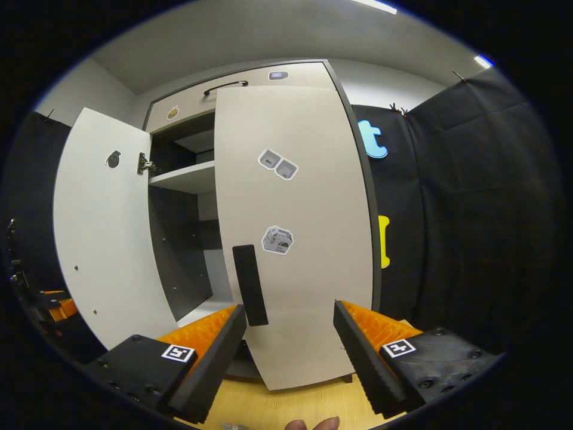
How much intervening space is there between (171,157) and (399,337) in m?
0.643

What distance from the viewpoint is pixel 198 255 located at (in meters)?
0.615

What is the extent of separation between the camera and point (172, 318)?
1.169 ft

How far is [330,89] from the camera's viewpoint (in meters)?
0.332

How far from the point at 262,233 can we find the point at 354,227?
0.155 m

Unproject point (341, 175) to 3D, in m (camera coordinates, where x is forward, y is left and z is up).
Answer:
(0.317, -0.096, 0.078)

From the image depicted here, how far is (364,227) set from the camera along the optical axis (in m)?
0.312

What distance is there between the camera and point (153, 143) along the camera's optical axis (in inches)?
15.18

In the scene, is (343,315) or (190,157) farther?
(190,157)

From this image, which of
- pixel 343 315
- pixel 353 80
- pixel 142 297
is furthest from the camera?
pixel 353 80

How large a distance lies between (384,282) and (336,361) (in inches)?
29.36

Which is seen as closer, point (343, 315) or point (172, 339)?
point (172, 339)

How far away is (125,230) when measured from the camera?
28.6 centimetres

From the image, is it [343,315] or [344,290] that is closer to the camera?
[343,315]

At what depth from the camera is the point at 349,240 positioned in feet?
1.023

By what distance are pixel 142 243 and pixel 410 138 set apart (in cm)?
139.5

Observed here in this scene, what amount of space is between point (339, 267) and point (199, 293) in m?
0.499

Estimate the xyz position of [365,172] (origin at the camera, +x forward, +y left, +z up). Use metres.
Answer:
(0.316, -0.142, 0.087)

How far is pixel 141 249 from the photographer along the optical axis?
0.325 meters

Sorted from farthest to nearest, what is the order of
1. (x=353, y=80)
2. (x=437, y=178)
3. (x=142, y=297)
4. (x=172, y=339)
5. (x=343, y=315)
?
(x=353, y=80) > (x=437, y=178) > (x=142, y=297) > (x=343, y=315) > (x=172, y=339)

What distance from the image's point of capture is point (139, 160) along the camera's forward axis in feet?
1.098

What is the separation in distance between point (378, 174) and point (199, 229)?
2.997 feet

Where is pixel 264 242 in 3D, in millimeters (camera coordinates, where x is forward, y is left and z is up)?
(307, 36, -50)
